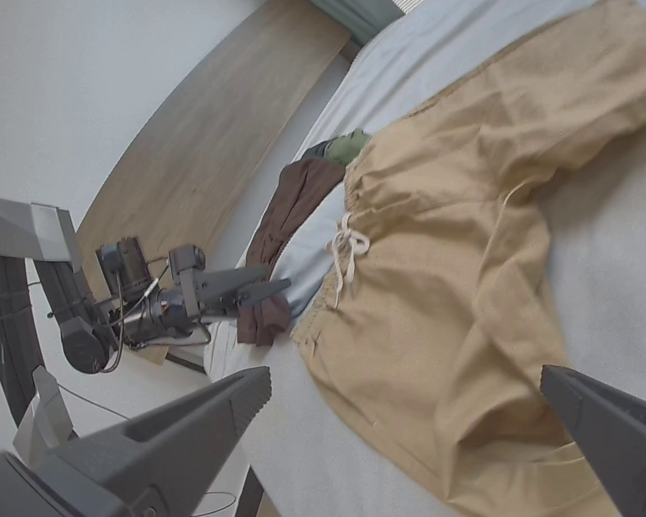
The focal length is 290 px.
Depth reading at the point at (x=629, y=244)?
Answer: 4.4 inches
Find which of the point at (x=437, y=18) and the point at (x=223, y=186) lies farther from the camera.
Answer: The point at (x=223, y=186)
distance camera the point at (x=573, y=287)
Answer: 5.4 inches
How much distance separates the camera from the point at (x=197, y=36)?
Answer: 37.0 inches
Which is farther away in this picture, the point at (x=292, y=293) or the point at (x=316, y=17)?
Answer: The point at (x=316, y=17)
